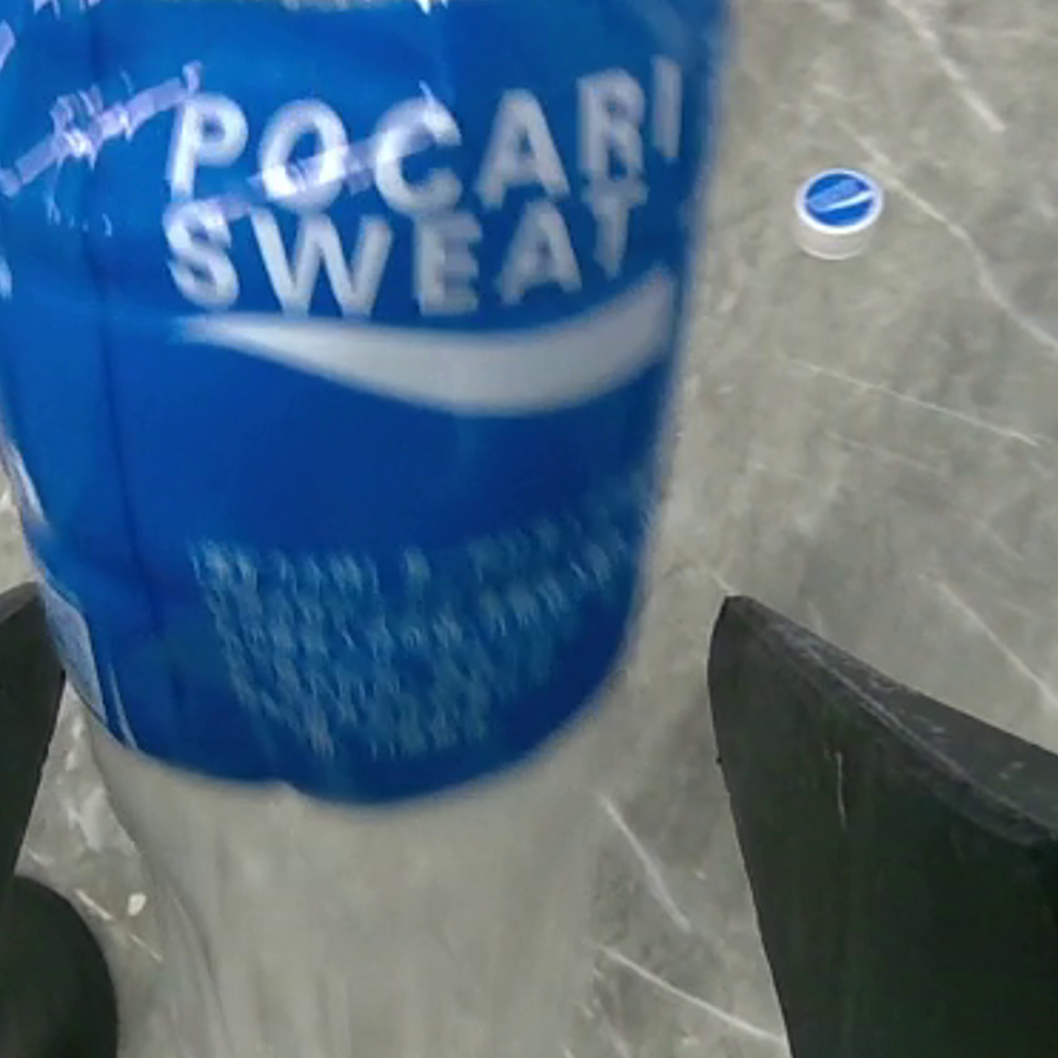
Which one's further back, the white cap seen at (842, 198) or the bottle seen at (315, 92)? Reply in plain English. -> It would be the white cap.
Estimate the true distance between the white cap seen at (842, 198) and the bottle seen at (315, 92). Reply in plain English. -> It comes to 38.8 cm.
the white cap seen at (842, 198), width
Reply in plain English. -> Somewhere near 2.9 cm.
